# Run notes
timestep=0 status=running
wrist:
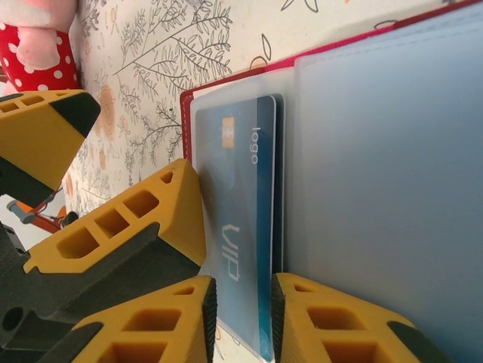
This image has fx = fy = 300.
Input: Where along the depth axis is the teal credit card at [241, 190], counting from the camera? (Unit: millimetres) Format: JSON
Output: {"estimate_mm": 107}
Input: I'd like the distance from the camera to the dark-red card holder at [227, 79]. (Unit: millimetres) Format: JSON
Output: {"estimate_mm": 117}
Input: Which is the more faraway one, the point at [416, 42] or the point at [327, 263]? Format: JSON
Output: {"estimate": "point at [327, 263]"}
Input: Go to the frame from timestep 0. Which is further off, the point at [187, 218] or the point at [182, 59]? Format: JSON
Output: {"estimate": "point at [182, 59]"}
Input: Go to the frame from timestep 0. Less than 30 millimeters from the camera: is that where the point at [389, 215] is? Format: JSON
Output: {"estimate": false}
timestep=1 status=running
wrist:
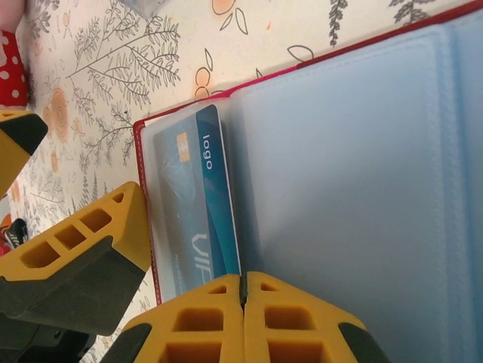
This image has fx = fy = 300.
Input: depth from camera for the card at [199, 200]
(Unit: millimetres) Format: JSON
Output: {"estimate_mm": 109}
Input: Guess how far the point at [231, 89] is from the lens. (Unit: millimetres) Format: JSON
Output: {"estimate_mm": 109}
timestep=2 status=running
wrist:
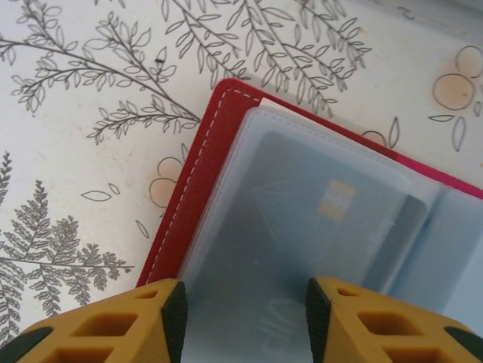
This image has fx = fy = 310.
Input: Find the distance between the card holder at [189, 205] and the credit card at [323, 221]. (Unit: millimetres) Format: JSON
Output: {"estimate_mm": 41}
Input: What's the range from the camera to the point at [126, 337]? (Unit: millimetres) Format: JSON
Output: {"estimate_mm": 61}
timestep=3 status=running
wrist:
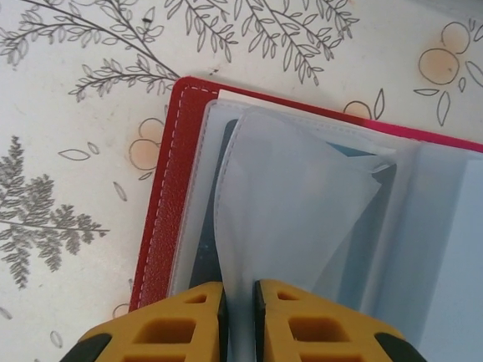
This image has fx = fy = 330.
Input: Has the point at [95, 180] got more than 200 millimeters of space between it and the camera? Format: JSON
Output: {"estimate": false}
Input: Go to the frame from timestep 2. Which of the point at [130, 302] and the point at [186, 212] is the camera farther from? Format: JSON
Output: {"estimate": "point at [186, 212]"}
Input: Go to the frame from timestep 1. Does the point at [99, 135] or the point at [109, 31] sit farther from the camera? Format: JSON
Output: {"estimate": "point at [99, 135]"}
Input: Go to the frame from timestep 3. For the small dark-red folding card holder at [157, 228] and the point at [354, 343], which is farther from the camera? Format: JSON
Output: {"estimate": "small dark-red folding card holder at [157, 228]"}
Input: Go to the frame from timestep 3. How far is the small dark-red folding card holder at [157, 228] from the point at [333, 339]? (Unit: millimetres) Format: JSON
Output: {"estimate_mm": 59}
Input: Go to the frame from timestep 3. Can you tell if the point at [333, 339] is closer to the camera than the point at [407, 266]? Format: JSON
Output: {"estimate": true}
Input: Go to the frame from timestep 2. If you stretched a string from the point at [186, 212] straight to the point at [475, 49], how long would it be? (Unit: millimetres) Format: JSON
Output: {"estimate_mm": 102}
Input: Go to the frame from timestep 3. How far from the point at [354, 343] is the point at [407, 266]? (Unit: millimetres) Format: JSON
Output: {"estimate_mm": 50}
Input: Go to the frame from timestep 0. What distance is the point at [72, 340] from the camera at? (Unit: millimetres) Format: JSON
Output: {"estimate_mm": 58}
